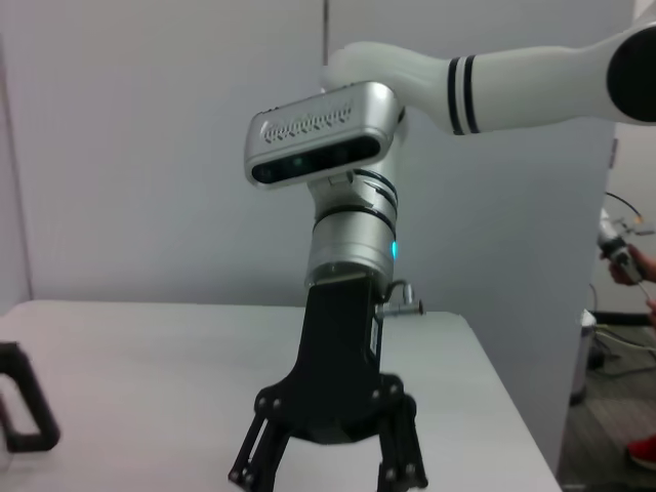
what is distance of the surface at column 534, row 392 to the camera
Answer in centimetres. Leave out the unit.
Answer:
95.0
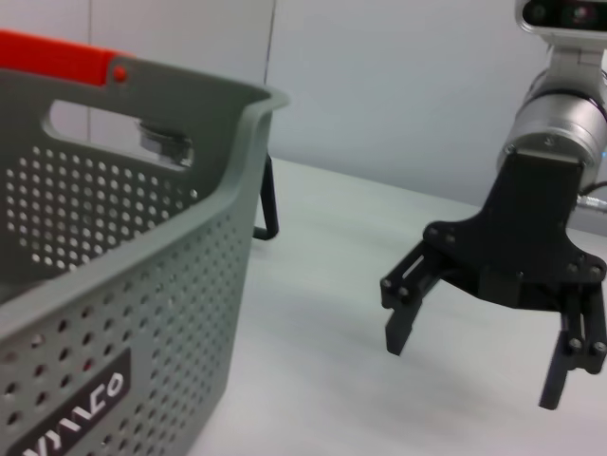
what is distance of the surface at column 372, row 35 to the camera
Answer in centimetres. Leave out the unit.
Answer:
83.7
